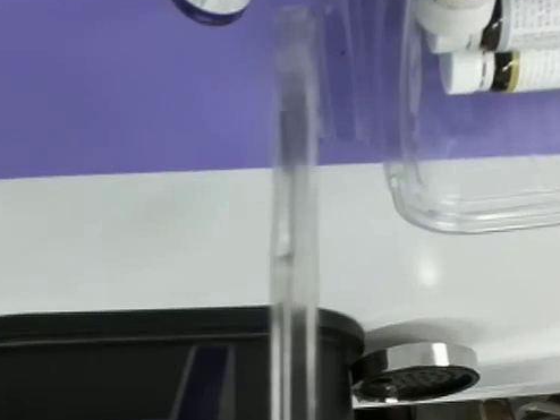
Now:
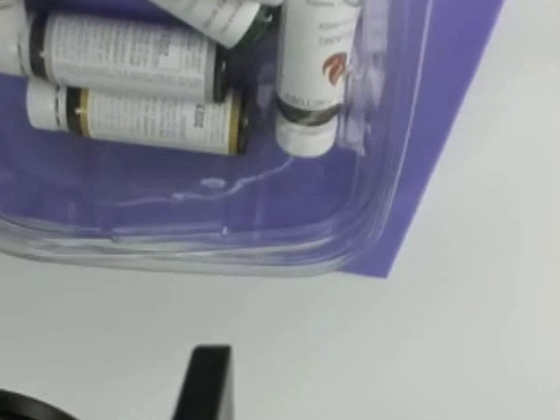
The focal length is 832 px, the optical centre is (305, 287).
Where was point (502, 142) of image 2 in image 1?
out of view
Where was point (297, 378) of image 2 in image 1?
out of view
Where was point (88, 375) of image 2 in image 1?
[374, 279]
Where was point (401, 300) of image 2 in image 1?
out of view
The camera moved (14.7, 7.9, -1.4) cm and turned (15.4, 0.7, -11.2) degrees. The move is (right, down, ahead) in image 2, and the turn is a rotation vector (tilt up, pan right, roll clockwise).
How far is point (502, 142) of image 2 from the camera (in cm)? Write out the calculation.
Same point in image 1: out of view, so can't triangulate
Depth by eye ~ 32.6 cm
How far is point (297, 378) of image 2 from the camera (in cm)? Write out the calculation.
Same point in image 1: out of view, so can't triangulate
Depth by eye ~ 47.1 cm
